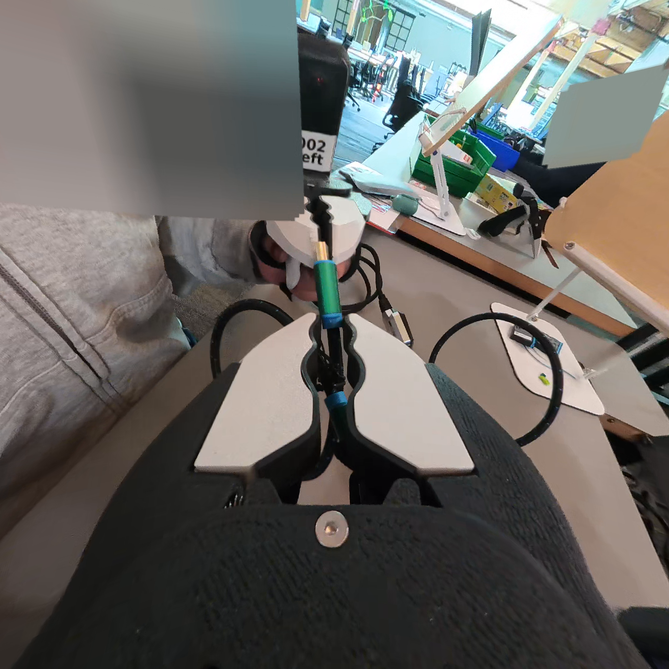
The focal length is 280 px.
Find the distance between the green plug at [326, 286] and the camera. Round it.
5in.
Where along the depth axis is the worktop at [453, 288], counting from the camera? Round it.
23in.
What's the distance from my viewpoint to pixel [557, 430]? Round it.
16in.
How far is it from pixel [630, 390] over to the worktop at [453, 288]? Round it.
15in.
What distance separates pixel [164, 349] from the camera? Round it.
11in.
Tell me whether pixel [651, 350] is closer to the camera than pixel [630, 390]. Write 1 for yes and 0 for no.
0
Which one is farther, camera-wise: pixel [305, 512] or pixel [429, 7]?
Pixel [429, 7].
